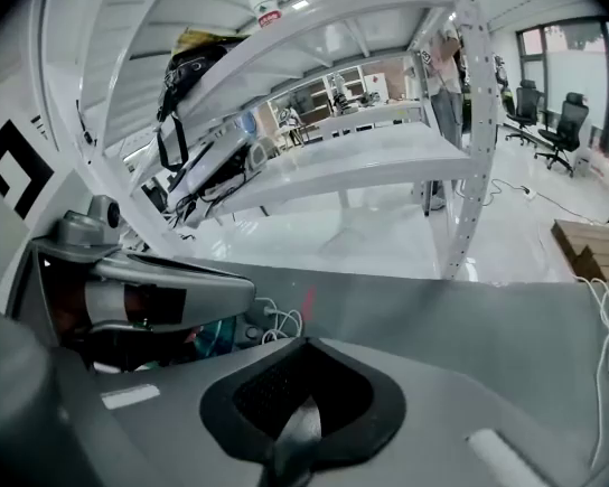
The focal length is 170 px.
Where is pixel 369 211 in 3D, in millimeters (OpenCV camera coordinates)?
(421, -212, 1039)

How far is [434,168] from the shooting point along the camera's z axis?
0.300 metres

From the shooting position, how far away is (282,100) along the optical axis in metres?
3.798

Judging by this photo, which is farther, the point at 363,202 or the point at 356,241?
the point at 363,202

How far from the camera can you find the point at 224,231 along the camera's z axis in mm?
1707

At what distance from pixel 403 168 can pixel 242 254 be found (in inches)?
45.28

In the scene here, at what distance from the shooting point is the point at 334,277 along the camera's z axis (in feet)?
2.077

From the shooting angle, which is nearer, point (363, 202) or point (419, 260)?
point (419, 260)

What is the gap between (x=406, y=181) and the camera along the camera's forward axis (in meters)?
0.349

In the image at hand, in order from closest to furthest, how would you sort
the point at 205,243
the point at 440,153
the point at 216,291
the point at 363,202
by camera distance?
the point at 216,291 < the point at 440,153 < the point at 363,202 < the point at 205,243

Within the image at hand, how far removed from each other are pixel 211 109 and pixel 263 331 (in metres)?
0.969

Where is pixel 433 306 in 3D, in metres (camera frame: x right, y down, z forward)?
(0.386, 0.183, 0.409)

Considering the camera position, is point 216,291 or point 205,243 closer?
point 216,291

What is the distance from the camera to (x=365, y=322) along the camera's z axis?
1.517ft

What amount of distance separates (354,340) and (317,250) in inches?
22.34

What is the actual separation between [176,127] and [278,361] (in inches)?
27.27

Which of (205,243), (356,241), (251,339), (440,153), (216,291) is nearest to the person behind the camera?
(216,291)

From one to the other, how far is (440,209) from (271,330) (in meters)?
1.386

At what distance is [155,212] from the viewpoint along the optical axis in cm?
120.1

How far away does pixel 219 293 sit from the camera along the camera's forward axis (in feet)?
0.271

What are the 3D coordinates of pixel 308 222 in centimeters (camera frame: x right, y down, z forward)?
(2.8, -15.2, 120.2)

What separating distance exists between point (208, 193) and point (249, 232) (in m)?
0.784

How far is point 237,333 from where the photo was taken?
0.474 metres
